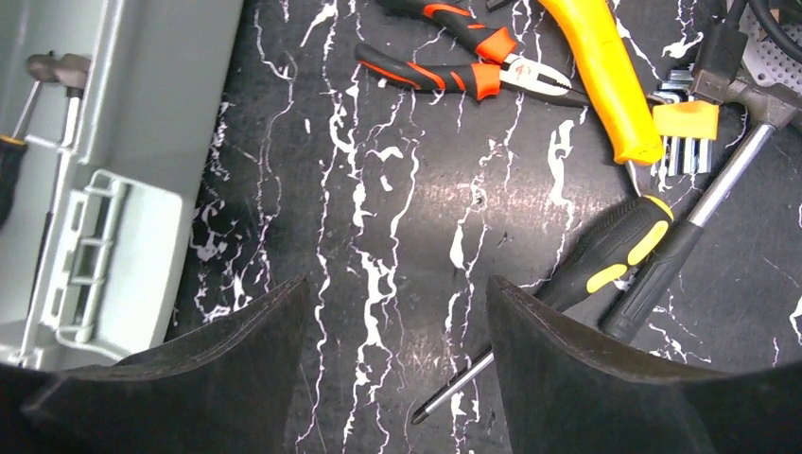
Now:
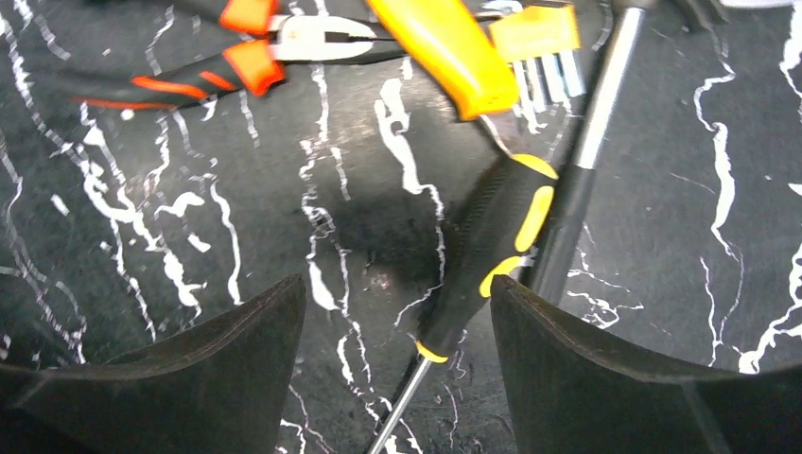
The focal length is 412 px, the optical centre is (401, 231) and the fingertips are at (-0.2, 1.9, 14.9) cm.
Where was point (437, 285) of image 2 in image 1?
[546, 278]
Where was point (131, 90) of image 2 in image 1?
[403, 67]
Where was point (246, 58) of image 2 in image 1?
[484, 72]
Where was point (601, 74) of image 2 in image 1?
[726, 165]
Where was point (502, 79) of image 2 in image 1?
[654, 140]
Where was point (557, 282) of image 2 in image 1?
[645, 307]
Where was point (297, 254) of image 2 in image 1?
[451, 217]
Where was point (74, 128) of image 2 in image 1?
[342, 82]
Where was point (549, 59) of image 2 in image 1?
[690, 141]
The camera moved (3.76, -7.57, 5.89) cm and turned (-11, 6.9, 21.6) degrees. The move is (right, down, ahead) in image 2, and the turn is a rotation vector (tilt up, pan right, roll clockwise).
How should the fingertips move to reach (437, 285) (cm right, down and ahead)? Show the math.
In image 1: (546, 278)
Lens distortion: small
Corrected for the turn = (546, 278) rotated by (11, -6.9, -21.6) degrees = (486, 154)
Disparity in y = 154 - 285 = -131 px
Pixels from centre = 154 - 231 = -77 px
Depth = (focal length × move down - pixels from centre × move ahead) / disparity = (412 × (-7.57) - (-77) × 5.89) / (-131) = (-3118.84 - (-453.53)) / (-131) = -2665.31 / (-131) = 20.3 cm
Right of the camera = (x - centre x) × depth / focal length = (437 - 401) × 20.3 / 412 = 1.8 cm
Down from the camera = (y - centre y) × depth / focal length = (285 - 231) × 20.3 / 412 = 2.7 cm
Offset = (right, down, depth) - fingertips = (1.8, 2.7, 20.3) - (-0.2, 1.9, 14.9) = (2.0, 0.8, 5.4) cm
Between the fingers? no
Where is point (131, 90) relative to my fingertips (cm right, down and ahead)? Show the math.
In image 1: (403, 67)
Lens distortion: small
Corrected for the turn = (403, 67) rotated by (11, -6.9, -21.6) degrees = (268, -13)
Disparity in x = 268 - 131 = 137 px
Pixels from centre = 268 - 401 = -133 px
Depth = (focal length × move right - pixels from centre × move ahead) / disparity = (412 × 3.76 - (-133) × 5.89) / 137 = (1549.12 - (-783.37)) / 137 = 2332.49 / 137 = 17.0 cm
Right of the camera ≈ -11.3 cm
Down from the camera ≈ -5.9 cm
Offset = (right, down, depth) - fingertips = (-11.3, -5.9, 17.0) - (-0.2, 1.9, 14.9) = (-11.1, -7.8, 2.1) cm
Between the fingers? no
